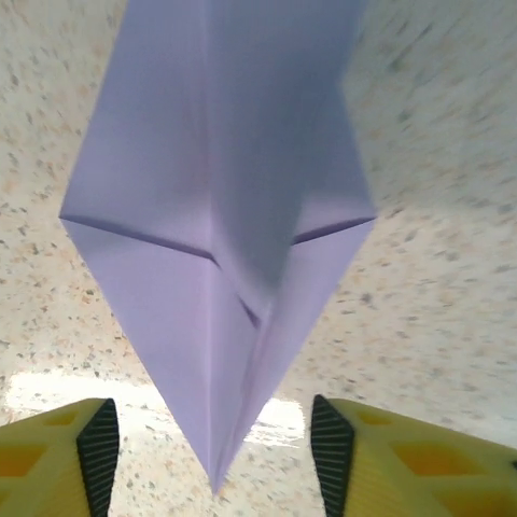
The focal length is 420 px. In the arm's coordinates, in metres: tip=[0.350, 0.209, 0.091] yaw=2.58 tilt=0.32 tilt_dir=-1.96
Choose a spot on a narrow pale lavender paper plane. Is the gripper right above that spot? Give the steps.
Narrow pale lavender paper plane: at (219, 214)
Spot straight below the gripper: (225, 322)
Gap right in the image: about -0.002 m
Gap up in the image: about 0.043 m
Image right, in the arm's axes = (cos(yaw), sin(yaw)) = (cos(2.58), sin(2.58)) = (-0.846, 0.533)
Image up, in the arm's axes = (-sin(yaw), cos(yaw)) = (-0.533, -0.846)
Move = gap right * image right + gap up * image up = -0.002 * (-0.846, 0.533) + 0.043 * (-0.533, -0.846) = (-0.021, -0.037) m
Target = tip + move = (0.350, 0.209) + (-0.021, -0.037) = (0.329, 0.172) m
Length of the move = sqrt((-0.021)^2 + (-0.037)^2) = 0.043 m
Lined up (within 0.02 m)? 0.043 >= 0.02, so no
